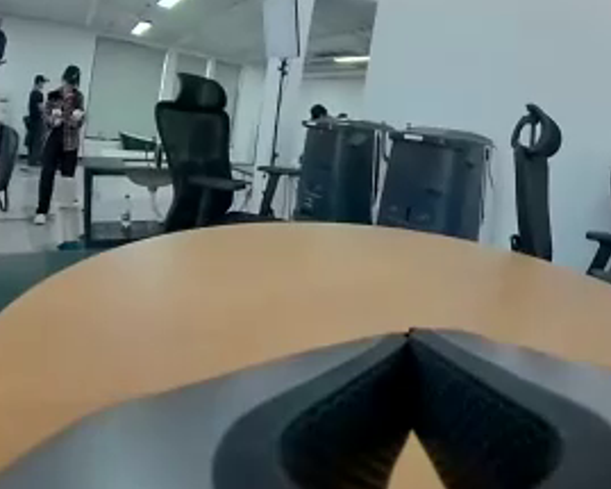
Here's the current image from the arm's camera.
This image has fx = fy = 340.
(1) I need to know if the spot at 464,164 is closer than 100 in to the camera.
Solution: yes
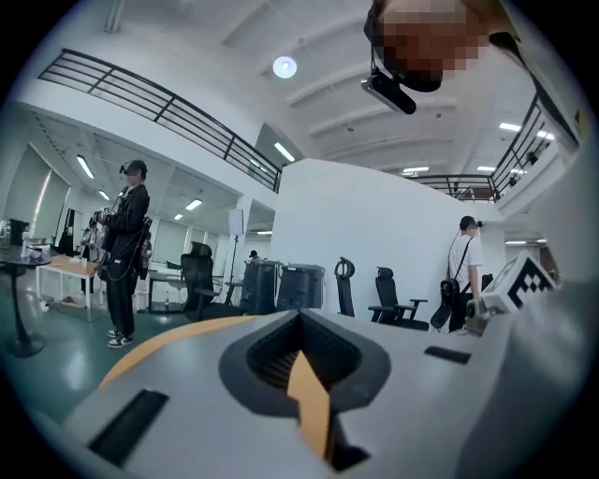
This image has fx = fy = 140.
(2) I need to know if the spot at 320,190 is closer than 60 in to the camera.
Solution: no
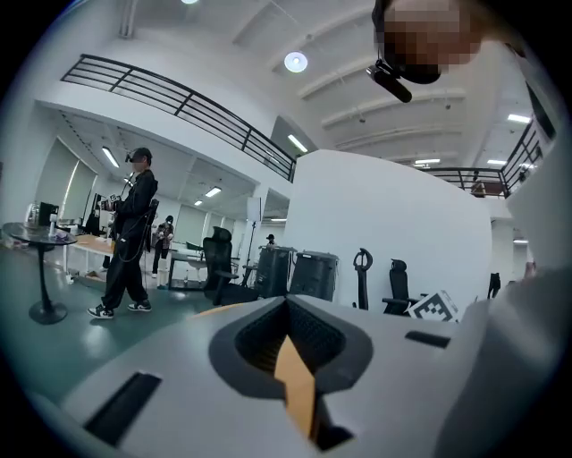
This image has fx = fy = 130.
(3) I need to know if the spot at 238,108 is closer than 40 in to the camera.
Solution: no
